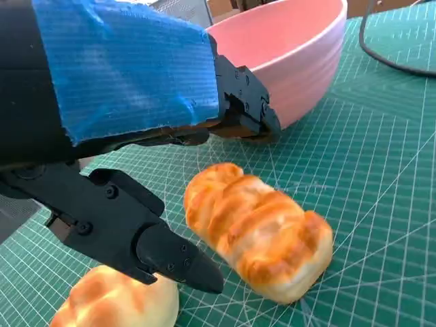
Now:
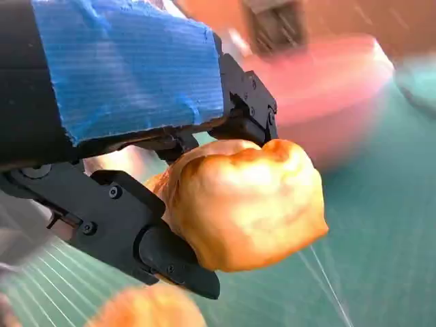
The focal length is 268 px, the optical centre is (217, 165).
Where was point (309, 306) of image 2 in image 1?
hidden
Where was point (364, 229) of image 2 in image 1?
[320, 195]
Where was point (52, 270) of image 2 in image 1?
[23, 249]
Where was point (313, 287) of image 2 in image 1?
hidden
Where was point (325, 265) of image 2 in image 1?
hidden
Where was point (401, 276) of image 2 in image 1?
[348, 240]
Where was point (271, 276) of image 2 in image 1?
hidden
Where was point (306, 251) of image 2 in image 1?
hidden
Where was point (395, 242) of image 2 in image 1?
[347, 207]
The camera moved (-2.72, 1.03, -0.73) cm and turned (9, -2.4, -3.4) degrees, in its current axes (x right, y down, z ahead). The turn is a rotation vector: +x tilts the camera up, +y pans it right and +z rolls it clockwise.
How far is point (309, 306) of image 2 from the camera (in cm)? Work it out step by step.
Same point in image 1: hidden, so can't triangulate
Estimated depth ≈ 17.0 cm
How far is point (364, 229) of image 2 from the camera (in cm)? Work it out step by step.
Same point in image 1: (320, 195)
Lens distortion: small
With the camera's turn undone = (320, 195) rotated by (-9, 2.4, 3.4) degrees = (333, 246)
Parallax in x = 333 − 364 = -31 px
Pixels from centre = 333 − 217 = 116 px
Depth = (focal length × move right − pixels from centre × move ahead) / parallax = (268 × (-2.72) − 116 × (-0.73)) / (-31) = (-728.96 − (-84.68)) / (-31) = -644.28 / (-31) = 20.8 cm
